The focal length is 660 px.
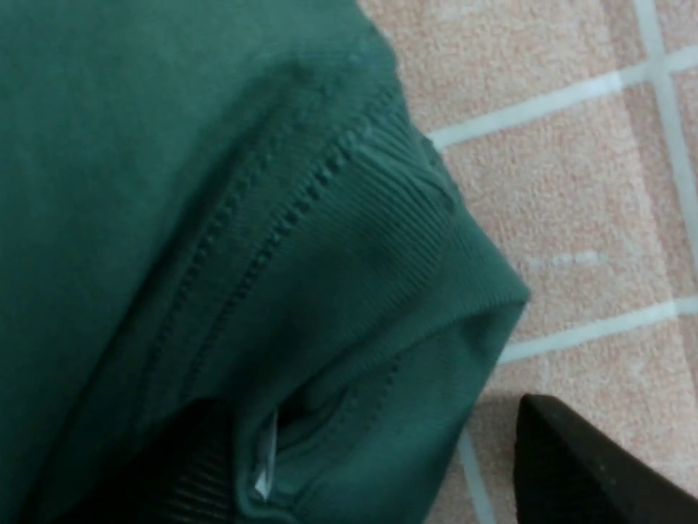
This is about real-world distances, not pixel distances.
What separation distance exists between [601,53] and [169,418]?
0.091 m

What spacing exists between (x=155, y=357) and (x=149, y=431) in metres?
0.013

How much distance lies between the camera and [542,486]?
0.103 meters

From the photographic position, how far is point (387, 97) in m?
0.103

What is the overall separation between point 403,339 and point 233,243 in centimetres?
3.2

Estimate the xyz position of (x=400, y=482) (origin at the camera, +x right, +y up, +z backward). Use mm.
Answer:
(9, -38, -114)

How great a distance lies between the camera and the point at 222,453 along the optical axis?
109 mm

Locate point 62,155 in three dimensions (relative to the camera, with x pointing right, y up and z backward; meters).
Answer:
(-0.044, 0.016, -0.102)

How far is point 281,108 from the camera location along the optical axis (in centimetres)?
10.1

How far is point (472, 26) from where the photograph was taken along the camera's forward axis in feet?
0.343

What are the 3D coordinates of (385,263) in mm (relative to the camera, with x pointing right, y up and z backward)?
(6, 0, -105)

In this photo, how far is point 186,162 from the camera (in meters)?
0.102

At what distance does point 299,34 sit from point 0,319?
0.065 metres

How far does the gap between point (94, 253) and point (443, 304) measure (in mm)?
56

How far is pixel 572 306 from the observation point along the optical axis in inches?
4.41

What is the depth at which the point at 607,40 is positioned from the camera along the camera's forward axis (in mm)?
104

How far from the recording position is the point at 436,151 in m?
0.108

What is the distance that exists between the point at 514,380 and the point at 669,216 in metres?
0.037
